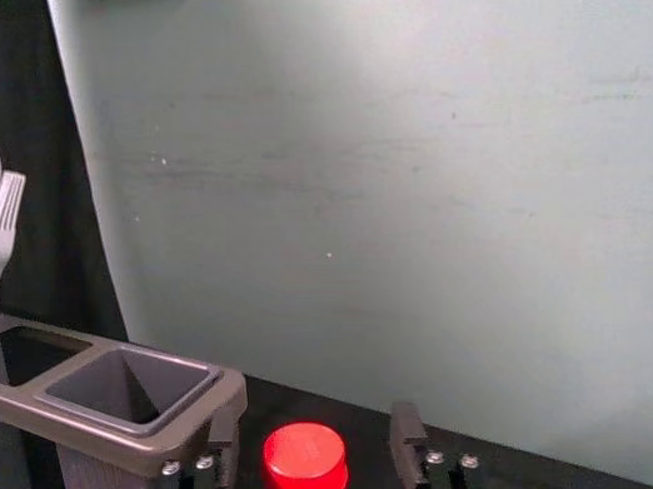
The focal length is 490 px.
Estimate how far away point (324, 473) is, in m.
0.165
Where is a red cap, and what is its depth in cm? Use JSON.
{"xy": [304, 453], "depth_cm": 17.1}
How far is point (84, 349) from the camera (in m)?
0.255
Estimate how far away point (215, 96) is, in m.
0.792
